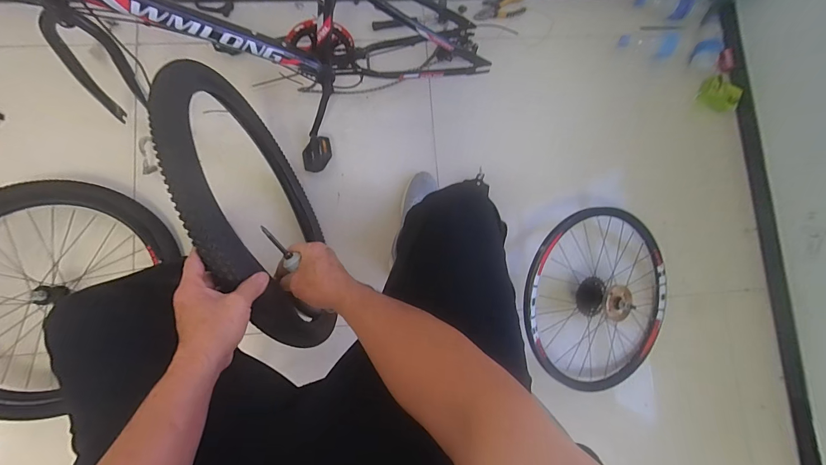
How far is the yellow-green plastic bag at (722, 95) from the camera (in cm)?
101.2
